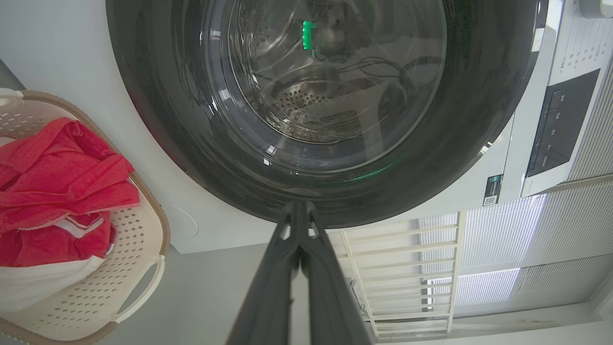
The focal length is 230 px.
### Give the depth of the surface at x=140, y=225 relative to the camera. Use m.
0.409 m

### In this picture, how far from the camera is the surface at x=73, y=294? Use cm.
32.6 cm

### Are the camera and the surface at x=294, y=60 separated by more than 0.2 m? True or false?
true

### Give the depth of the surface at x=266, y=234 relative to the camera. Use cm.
46.6 cm

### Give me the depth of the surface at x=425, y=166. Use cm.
34.3 cm

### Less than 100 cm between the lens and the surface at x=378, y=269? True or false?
false

